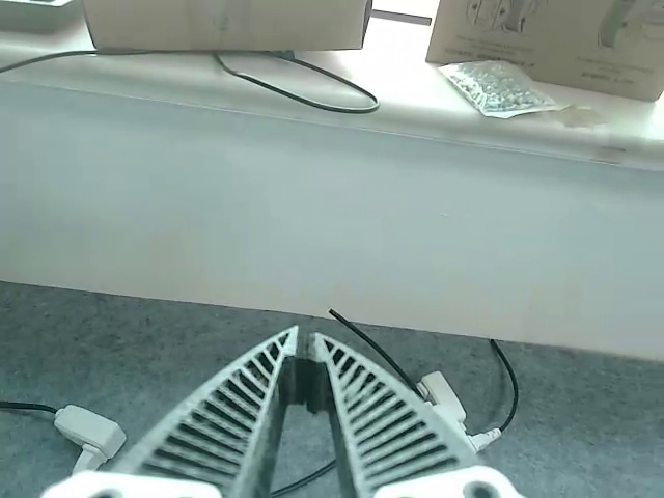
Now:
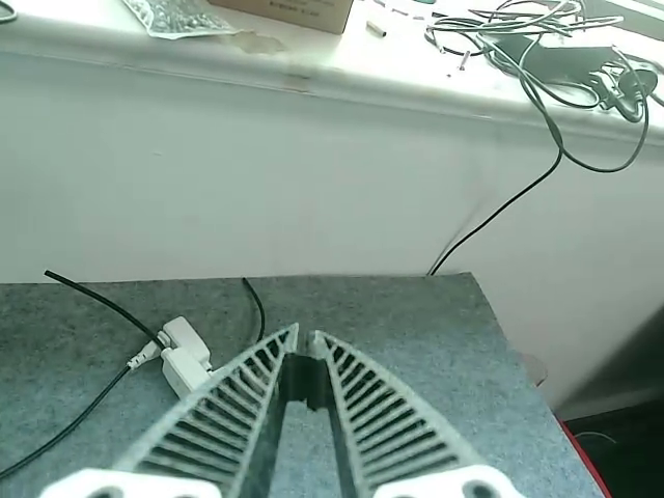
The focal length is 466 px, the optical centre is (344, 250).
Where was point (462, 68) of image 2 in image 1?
out of view
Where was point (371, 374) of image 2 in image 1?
on the gripper
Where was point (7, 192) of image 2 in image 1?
[315, 239]
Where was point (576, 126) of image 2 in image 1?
out of view
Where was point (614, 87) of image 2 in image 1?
out of view
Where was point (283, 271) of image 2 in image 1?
[534, 338]
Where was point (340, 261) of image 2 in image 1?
[601, 338]
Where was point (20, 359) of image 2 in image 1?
hidden
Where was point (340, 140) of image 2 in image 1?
[637, 211]
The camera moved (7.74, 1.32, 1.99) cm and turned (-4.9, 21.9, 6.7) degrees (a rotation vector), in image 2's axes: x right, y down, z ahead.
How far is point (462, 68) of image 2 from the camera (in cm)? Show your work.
Same point in image 1: out of view, so can't triangulate
Depth by eye: about 42.2 cm
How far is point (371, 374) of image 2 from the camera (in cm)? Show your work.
Same point in image 1: it moves with the camera, so can't triangulate
Depth by eye: about 10.9 cm
